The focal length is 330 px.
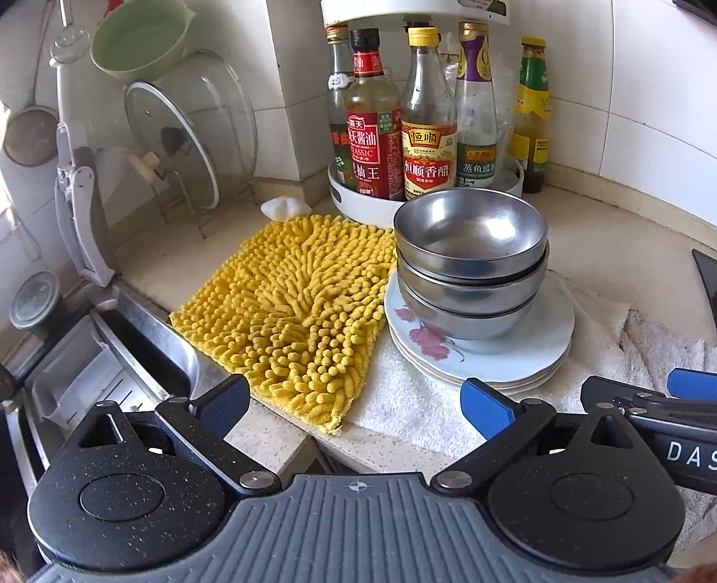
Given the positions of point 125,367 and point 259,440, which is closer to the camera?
point 259,440

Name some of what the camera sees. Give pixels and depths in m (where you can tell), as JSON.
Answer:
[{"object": "yellow chenille mat", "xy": [295, 305], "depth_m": 0.344}, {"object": "green plastic basin", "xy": [138, 40]}, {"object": "glass pot lid", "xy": [170, 143]}]

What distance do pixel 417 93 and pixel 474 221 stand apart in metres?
0.166

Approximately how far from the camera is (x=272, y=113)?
44.8 centimetres

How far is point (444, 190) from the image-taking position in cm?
27.0

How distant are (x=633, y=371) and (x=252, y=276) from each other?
427 millimetres

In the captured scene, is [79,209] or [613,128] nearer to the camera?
[79,209]

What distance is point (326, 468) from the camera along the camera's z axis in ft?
0.880

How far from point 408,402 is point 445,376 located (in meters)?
0.037

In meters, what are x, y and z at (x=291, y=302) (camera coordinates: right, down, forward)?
(-0.069, 0.000, 0.348)

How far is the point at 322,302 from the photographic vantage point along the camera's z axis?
0.344m

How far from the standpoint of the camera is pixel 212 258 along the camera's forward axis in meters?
0.457

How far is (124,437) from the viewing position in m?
0.066

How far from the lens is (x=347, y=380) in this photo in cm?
26.7

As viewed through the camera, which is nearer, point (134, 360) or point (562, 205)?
point (134, 360)

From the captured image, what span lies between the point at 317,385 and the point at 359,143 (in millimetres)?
277

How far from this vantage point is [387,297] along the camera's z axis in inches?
12.71

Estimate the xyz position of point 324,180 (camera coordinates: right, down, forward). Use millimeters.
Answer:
(-56, -206, 541)
